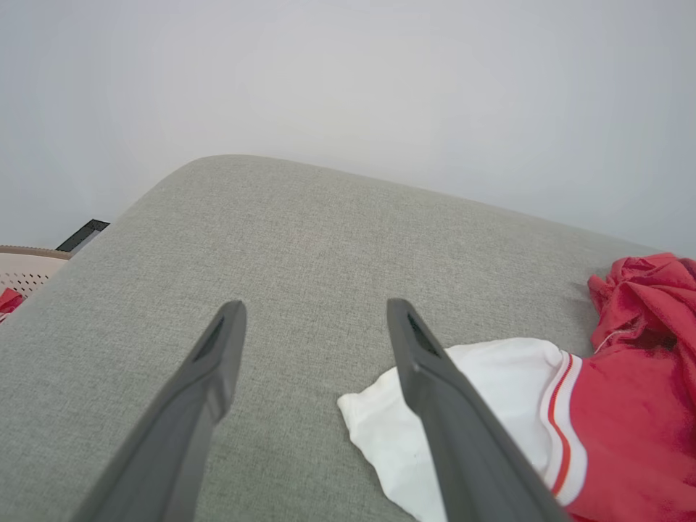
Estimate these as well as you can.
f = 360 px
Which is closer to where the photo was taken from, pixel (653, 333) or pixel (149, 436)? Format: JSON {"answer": "pixel (149, 436)"}
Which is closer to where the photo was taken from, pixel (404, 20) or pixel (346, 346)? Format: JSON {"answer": "pixel (346, 346)"}
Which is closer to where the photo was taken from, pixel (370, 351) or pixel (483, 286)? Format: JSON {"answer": "pixel (370, 351)"}
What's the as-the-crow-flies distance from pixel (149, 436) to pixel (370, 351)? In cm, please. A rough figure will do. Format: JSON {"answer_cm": 19}
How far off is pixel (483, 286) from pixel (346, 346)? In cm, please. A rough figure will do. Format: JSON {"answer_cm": 13}
